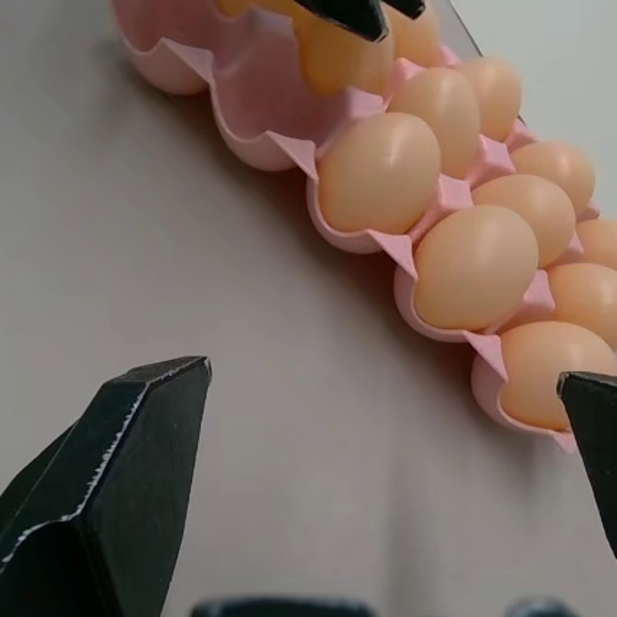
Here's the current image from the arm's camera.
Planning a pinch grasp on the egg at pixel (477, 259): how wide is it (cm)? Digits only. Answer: 4.0
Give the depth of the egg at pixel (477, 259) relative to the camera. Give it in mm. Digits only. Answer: 183
